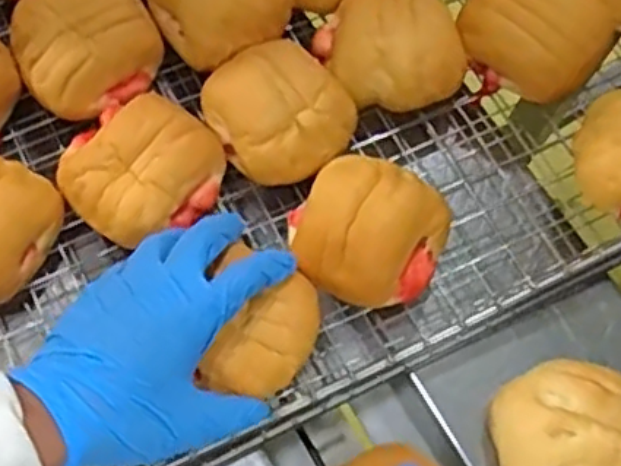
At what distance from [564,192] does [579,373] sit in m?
0.123

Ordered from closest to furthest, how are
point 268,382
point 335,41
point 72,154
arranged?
point 268,382
point 72,154
point 335,41

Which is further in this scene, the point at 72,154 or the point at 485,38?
the point at 485,38

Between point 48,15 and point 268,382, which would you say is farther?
point 48,15

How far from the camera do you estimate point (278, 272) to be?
17.48 inches

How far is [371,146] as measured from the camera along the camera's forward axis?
552 millimetres

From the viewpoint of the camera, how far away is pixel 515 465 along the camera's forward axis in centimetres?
47.0

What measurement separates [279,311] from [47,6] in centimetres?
24.7

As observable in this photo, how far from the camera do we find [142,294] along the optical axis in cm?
41.8

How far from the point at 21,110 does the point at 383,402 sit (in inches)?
12.06

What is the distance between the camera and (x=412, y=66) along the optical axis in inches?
21.16

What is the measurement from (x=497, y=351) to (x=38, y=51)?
1.125 ft

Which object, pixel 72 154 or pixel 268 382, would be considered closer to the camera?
pixel 268 382

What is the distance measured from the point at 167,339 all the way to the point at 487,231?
24.3 cm

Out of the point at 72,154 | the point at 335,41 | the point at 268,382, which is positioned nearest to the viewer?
the point at 268,382

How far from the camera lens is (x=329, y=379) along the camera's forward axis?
1.598 ft

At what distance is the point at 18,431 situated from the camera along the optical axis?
35.3 cm

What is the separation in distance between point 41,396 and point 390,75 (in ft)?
0.977

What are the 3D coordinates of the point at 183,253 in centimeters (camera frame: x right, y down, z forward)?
(-6.8, 1.1, 43.8)

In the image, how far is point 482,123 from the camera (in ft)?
1.863

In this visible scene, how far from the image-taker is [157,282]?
42.5 centimetres

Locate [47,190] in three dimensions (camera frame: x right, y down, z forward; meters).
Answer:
(-0.159, -0.026, 0.492)

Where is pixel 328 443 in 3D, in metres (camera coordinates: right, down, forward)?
(0.011, 0.137, 0.533)
